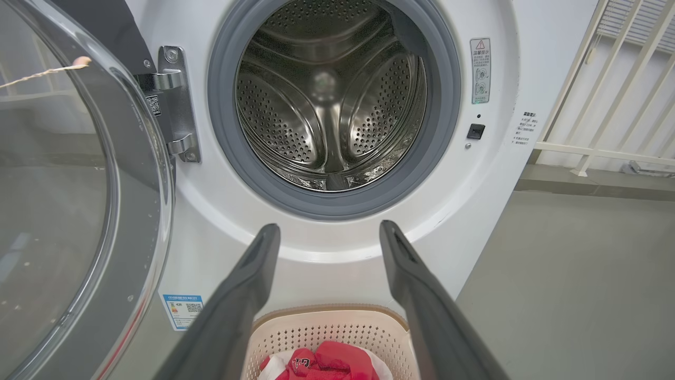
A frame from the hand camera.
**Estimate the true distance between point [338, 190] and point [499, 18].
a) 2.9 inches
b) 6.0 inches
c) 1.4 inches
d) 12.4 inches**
d

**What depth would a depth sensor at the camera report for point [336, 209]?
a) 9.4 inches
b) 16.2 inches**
b

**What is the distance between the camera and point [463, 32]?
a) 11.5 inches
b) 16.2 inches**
a

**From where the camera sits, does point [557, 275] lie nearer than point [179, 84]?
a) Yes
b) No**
b

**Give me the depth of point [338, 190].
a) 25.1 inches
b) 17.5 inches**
b

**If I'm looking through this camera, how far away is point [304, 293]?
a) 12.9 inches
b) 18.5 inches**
b

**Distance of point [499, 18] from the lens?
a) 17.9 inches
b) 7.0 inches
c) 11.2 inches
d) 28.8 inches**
c

